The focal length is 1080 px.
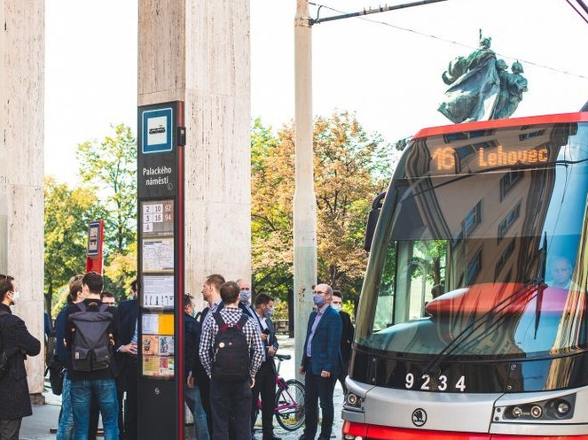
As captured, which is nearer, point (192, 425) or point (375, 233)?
point (375, 233)

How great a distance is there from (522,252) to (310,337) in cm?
382

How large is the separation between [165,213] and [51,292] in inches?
2015

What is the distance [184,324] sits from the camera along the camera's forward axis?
10.3 metres

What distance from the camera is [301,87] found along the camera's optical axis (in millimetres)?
14993

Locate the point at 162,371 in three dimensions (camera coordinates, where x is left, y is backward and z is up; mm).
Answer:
(1166, -9591, -1347)

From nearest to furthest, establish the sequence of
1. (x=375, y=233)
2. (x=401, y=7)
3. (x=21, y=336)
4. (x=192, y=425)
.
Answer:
(x=21, y=336)
(x=375, y=233)
(x=192, y=425)
(x=401, y=7)

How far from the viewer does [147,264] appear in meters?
9.71

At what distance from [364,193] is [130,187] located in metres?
16.5

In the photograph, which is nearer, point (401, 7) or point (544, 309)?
point (544, 309)

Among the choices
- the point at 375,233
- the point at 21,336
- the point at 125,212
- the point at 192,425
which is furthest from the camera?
the point at 125,212

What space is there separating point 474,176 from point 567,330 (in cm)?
160

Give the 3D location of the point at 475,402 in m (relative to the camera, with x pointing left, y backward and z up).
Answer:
(-1.37, -8.16, -1.38)

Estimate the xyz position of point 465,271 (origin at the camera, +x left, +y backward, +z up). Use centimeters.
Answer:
(-138, -872, -41)

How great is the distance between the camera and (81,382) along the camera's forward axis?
28.8 ft

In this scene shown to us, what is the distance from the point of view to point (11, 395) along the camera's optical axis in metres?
8.06

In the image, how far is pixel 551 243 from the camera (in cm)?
843

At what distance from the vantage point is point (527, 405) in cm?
803

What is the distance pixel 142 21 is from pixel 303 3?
376cm

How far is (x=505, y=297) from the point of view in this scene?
8.41 m

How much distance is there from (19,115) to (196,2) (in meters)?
5.62

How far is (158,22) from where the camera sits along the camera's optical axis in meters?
11.9

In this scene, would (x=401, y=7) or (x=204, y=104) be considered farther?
(x=401, y=7)
